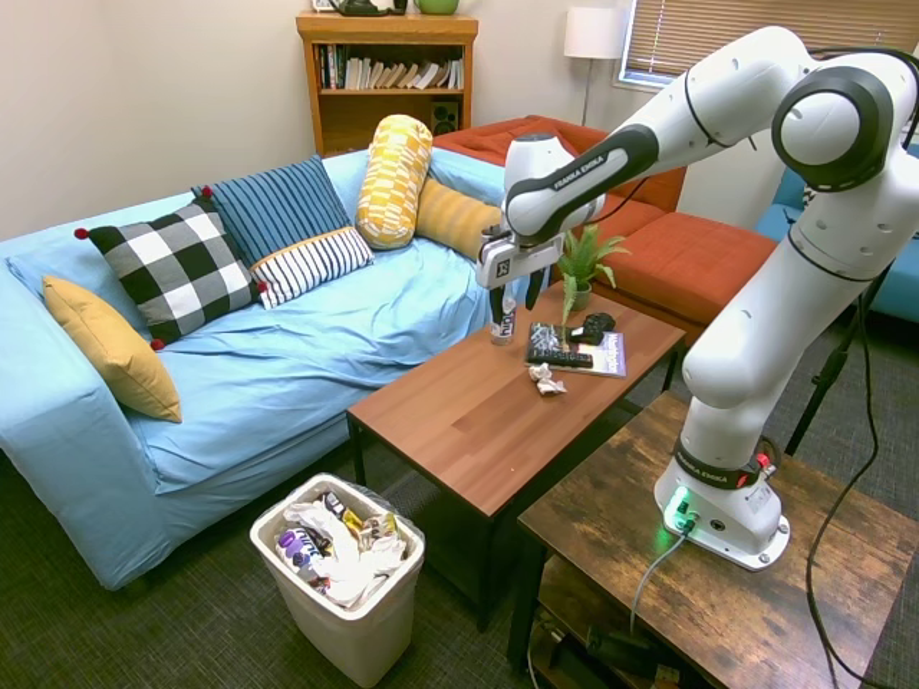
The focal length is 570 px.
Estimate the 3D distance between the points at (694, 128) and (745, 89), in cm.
7.0
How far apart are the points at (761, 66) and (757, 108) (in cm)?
4.5
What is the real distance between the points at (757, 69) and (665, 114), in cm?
11.0
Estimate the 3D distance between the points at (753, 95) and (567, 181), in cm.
23.9
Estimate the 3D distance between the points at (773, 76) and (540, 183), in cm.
30.6
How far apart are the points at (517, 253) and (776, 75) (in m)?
0.487
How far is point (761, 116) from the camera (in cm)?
66.3
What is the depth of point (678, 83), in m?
0.705
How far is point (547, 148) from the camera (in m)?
0.905
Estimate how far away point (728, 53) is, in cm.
64.8
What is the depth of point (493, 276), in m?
1.006
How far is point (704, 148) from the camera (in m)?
0.715
